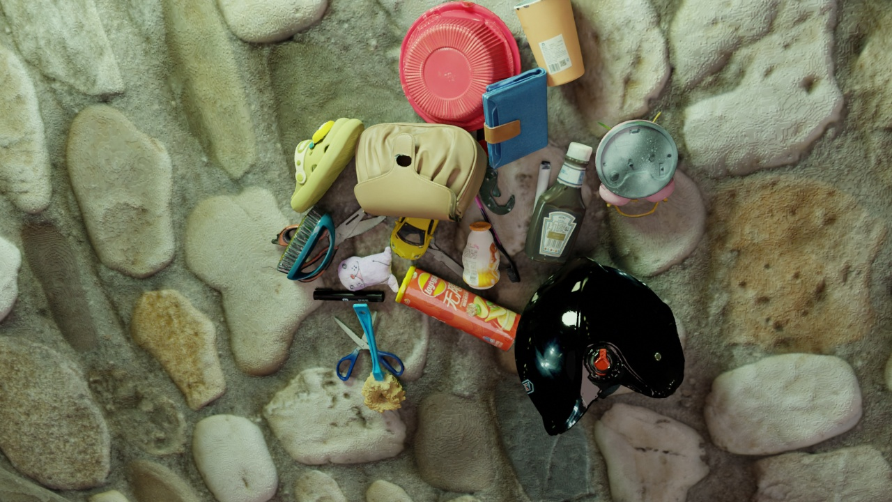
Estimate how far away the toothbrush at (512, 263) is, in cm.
107.3
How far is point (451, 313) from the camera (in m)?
1.068
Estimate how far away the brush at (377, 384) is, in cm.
116.5
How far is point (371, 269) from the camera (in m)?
1.103
